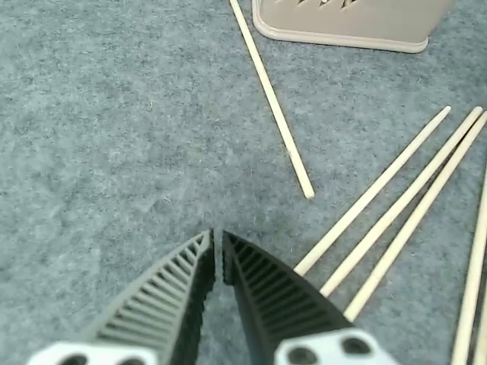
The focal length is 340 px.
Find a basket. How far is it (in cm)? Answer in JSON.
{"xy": [342, 26], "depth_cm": 21.3}
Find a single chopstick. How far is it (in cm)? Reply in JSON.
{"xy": [272, 98], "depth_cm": 19.6}
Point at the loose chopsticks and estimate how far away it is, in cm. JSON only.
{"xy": [396, 206], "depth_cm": 17.9}
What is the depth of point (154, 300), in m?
0.09
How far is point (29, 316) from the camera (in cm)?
14.0
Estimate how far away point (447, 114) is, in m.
0.21
